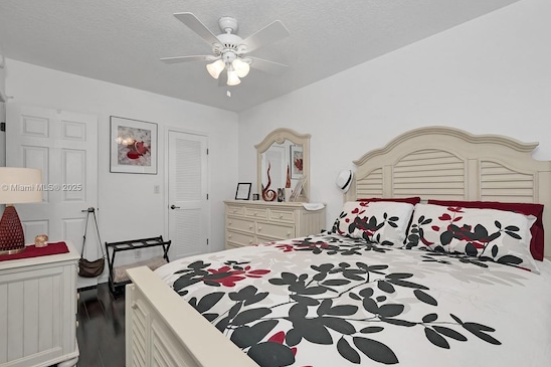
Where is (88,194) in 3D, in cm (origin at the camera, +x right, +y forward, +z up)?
(-227, 336, -14)

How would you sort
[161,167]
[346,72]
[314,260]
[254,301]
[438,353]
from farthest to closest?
[161,167]
[346,72]
[314,260]
[254,301]
[438,353]

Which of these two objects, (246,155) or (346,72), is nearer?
(346,72)

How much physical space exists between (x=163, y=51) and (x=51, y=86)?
1569mm

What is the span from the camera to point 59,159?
3168 mm

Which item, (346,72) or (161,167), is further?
(161,167)

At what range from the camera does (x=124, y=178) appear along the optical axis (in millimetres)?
3717

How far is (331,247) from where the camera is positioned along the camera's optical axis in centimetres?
195

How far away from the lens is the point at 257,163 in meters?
4.46

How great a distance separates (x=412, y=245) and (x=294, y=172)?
2046mm

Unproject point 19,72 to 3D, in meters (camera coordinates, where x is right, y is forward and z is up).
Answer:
(-2.79, 3.03, 1.20)

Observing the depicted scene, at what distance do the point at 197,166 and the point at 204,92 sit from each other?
3.84 ft

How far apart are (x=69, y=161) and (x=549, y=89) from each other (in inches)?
177

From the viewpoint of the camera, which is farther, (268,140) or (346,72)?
(268,140)

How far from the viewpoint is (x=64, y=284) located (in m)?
1.80

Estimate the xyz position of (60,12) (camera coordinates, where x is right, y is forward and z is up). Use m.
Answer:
(-1.68, 2.19, 1.34)

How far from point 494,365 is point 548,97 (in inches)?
83.4

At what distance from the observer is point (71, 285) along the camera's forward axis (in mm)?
1820

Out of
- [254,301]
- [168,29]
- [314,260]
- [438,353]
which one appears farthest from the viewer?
[168,29]

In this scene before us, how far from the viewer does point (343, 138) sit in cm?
323

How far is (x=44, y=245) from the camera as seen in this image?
2.12 metres

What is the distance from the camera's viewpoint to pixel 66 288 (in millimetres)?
1802

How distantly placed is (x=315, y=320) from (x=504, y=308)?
700 mm
